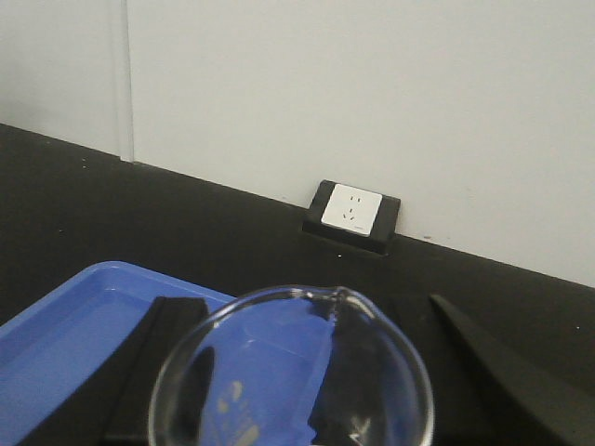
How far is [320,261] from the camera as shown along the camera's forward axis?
70.7 centimetres

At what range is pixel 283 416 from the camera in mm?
104

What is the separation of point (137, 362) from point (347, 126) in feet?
2.36

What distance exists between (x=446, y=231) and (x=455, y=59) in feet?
0.92

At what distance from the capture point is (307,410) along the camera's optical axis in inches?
3.97

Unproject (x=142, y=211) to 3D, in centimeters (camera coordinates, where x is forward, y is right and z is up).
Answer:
(78.4, -26.4, -0.4)

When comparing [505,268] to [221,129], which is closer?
[505,268]

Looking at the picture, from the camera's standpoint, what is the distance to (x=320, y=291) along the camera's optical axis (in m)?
0.11

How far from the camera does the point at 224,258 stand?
68.3 cm

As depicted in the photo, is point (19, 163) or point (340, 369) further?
point (19, 163)

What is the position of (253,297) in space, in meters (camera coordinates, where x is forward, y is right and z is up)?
(0.109, -0.011, -0.021)

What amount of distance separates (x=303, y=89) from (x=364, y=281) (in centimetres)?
34.0

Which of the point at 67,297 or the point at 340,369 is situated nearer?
the point at 340,369

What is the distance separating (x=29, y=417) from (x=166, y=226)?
368mm

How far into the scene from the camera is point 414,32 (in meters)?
0.69

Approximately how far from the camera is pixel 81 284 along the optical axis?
1.817 ft

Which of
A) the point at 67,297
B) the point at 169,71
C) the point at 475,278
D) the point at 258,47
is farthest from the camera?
the point at 169,71

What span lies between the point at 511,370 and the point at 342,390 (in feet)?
0.11

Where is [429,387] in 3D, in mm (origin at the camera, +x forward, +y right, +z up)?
(85, 24, -33)

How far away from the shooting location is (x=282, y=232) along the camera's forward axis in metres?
0.77

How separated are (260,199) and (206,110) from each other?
0.20 meters

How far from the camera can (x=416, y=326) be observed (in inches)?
4.33

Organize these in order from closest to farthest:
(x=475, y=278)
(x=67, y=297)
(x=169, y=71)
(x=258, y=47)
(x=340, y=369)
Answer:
(x=340, y=369) → (x=67, y=297) → (x=475, y=278) → (x=258, y=47) → (x=169, y=71)
